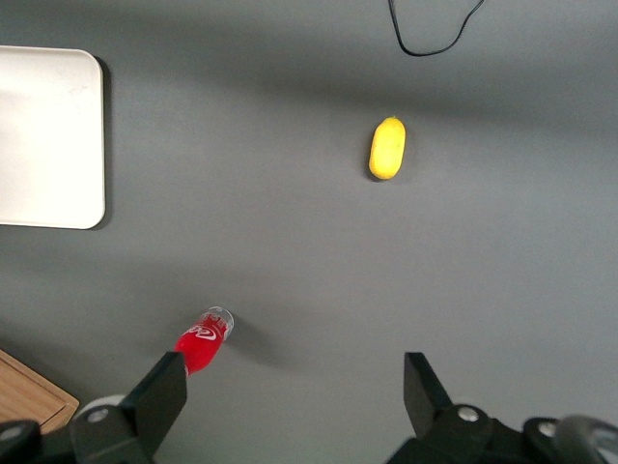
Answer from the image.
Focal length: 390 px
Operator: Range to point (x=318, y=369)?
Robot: 24.2 inches
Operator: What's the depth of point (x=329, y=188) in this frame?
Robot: 22.3 inches
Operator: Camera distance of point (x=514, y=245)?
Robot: 22.9 inches
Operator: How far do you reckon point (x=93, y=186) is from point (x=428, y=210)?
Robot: 19.5 inches
